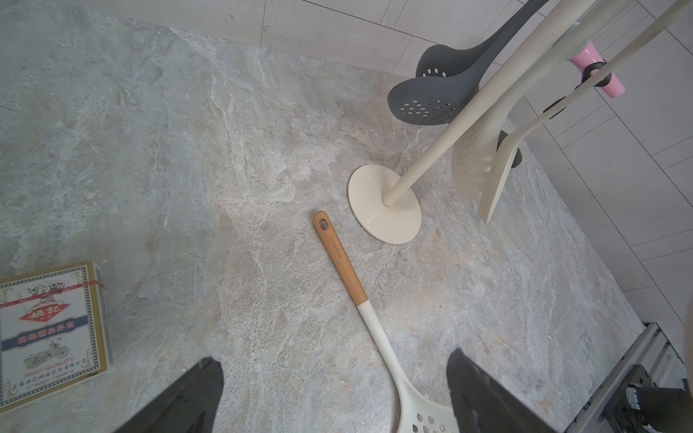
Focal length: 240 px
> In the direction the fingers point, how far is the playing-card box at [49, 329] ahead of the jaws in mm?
67
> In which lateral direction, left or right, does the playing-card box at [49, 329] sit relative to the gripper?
left
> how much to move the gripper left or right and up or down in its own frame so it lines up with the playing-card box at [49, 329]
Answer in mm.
left by 216, down by 58
